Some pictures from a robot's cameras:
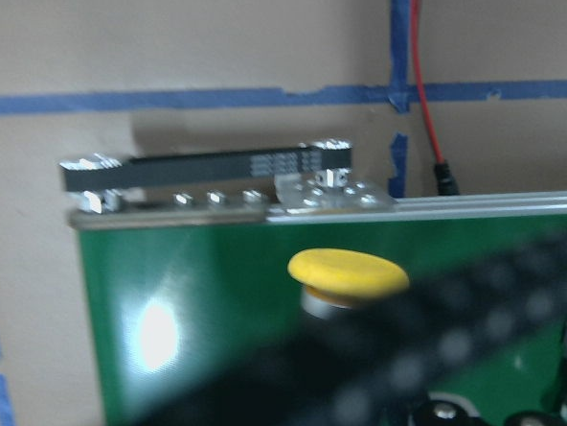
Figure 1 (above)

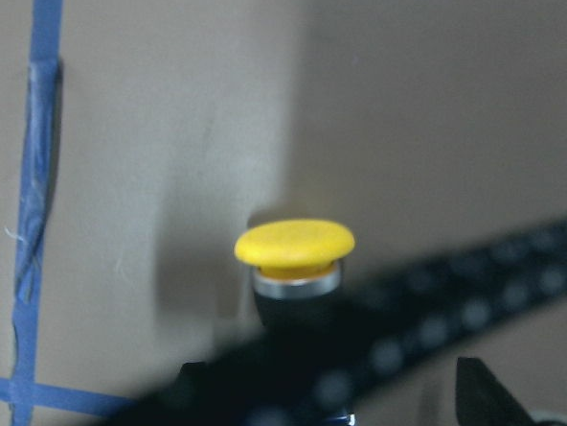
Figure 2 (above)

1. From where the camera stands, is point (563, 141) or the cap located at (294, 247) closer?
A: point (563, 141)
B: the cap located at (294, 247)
B: the cap located at (294, 247)
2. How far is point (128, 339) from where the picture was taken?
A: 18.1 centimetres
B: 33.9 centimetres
A: 18.1 centimetres
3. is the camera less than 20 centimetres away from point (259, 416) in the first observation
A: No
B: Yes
B: Yes
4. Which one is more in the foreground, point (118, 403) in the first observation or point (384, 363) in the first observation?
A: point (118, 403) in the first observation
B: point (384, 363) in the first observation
B: point (384, 363) in the first observation
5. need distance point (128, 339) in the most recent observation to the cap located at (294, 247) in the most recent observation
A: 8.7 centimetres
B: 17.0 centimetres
A: 8.7 centimetres
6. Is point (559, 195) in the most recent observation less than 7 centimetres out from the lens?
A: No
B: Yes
A: No
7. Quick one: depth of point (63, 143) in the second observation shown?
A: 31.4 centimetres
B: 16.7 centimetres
B: 16.7 centimetres
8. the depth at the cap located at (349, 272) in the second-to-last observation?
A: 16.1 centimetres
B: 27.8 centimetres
A: 16.1 centimetres
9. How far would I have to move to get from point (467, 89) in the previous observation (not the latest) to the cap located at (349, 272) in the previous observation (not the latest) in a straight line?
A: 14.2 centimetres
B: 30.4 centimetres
A: 14.2 centimetres
